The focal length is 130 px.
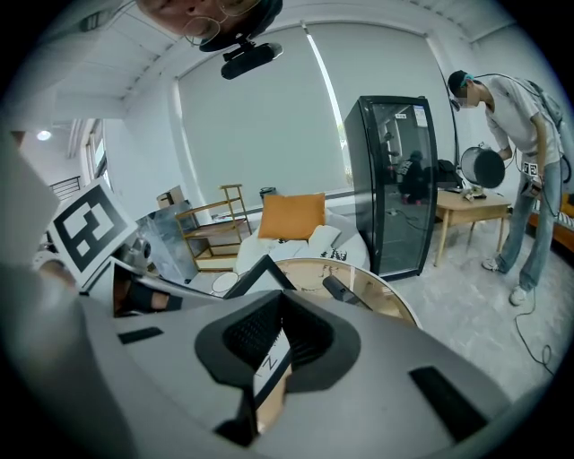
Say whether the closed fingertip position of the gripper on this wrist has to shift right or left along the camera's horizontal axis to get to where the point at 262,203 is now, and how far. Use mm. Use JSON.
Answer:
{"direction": "left", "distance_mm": 255}

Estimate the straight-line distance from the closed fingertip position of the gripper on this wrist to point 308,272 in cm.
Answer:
39.5

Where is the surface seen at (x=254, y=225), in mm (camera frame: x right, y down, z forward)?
(-327, -11, 1387)

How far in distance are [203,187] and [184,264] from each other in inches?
37.28

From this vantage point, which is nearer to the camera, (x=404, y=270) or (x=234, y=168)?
(x=404, y=270)

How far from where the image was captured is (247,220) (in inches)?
54.50

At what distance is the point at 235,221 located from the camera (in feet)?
3.630

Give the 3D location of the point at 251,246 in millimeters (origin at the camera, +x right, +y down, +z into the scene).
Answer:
(-264, 158, 1021)

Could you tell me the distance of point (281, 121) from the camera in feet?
3.656

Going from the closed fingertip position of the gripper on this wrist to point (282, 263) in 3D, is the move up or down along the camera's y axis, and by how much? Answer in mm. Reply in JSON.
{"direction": "down", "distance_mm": 89}

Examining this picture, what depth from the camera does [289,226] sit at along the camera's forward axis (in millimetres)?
1041

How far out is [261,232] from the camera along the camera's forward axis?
1096mm

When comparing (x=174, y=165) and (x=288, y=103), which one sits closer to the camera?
(x=288, y=103)

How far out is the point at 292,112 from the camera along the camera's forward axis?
1064 millimetres

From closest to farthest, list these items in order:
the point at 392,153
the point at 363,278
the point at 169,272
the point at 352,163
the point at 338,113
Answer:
the point at 363,278
the point at 392,153
the point at 352,163
the point at 338,113
the point at 169,272

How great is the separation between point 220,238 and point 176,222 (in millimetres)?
526

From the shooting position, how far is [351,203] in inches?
46.08

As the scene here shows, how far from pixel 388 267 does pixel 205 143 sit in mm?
2060

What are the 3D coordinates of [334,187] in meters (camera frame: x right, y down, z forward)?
(0.507, -0.399, 1.316)

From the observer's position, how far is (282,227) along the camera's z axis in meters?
1.054

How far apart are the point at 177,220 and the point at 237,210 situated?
2.241 feet

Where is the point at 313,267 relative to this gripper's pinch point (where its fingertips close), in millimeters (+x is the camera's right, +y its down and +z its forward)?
(108, 96, 365)

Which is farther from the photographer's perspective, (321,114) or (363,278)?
(321,114)

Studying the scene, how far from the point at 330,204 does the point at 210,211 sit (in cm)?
153.8

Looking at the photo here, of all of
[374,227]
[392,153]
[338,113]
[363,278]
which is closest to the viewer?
[363,278]

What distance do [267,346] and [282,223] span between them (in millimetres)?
988

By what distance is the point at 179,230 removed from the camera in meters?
1.189
